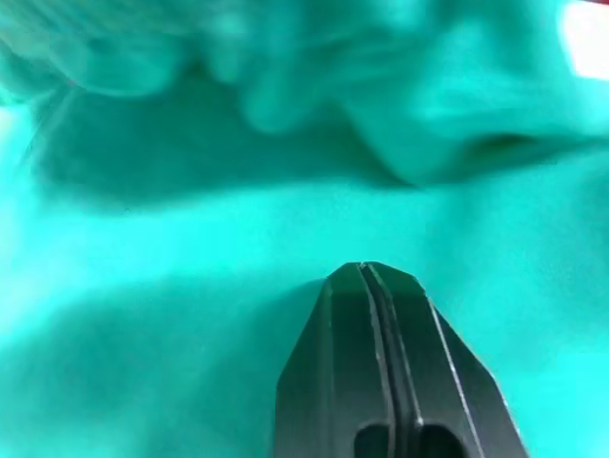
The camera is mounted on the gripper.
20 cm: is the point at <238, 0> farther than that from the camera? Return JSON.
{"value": false}
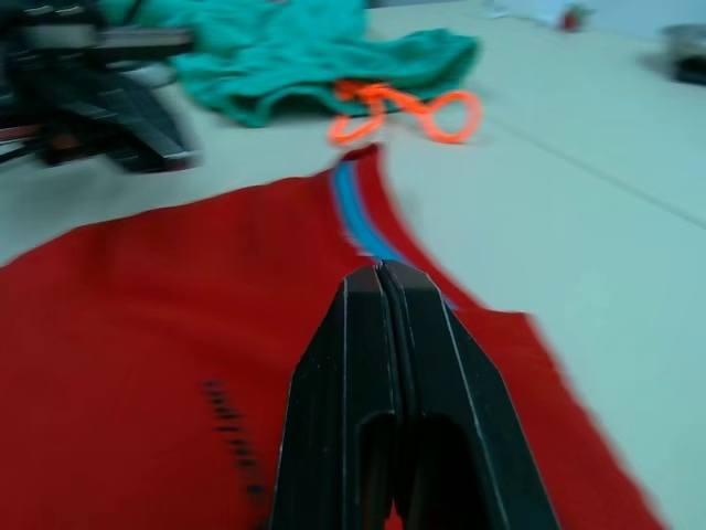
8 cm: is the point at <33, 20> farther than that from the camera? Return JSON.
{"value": true}
